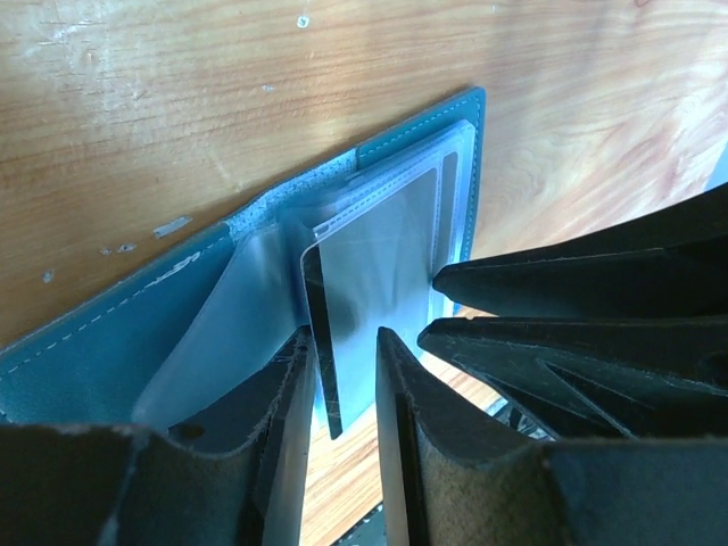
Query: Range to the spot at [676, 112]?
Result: 33.8 cm.
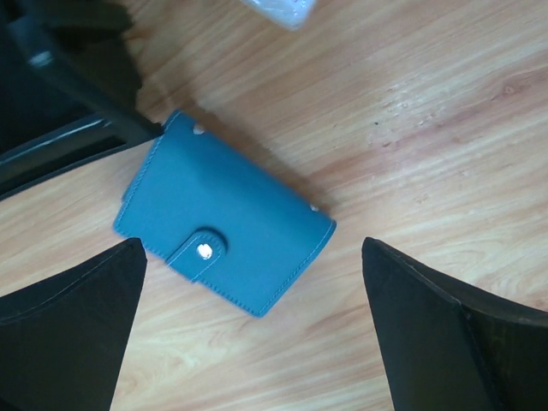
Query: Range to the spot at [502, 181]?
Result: 19.4 cm.
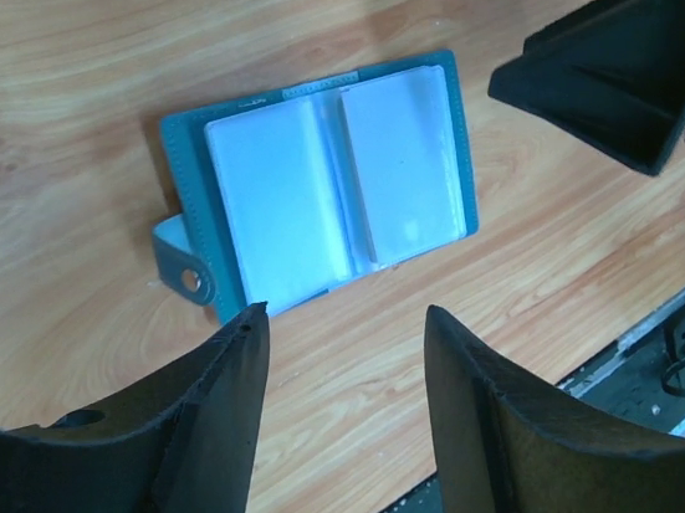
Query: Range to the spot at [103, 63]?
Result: 21.8 cm.
